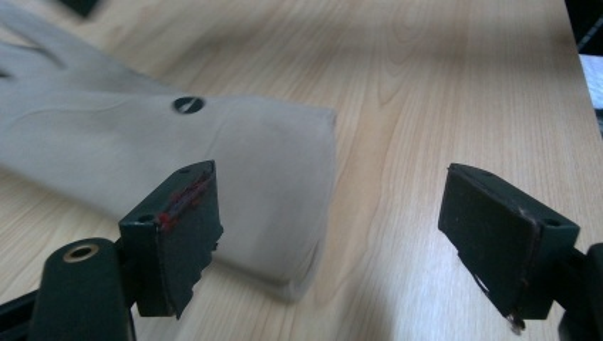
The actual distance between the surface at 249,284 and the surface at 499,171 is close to 143 mm.
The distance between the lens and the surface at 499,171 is 167 mm.
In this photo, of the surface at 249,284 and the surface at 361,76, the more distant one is the surface at 361,76.
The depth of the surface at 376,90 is 207 mm.
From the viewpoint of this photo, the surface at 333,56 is 230 mm away.
